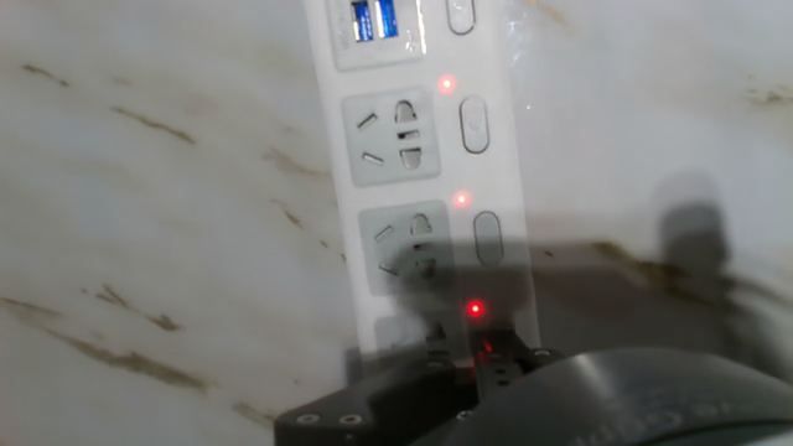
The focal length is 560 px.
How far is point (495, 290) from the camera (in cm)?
20.8
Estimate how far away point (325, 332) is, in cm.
25.0
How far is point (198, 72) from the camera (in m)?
0.238
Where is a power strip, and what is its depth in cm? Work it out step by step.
Position in the image: (411, 53)
Edge pixels: (335, 182), (517, 163)
Span in pixels = sqrt((517 - 335)**2 + (182 - 163)**2) = 183 px
True span ~ 6.8 cm
Distance from the camera = focal length * true span / span in pixels = 560 * 6.8 / 183 = 20.8 cm
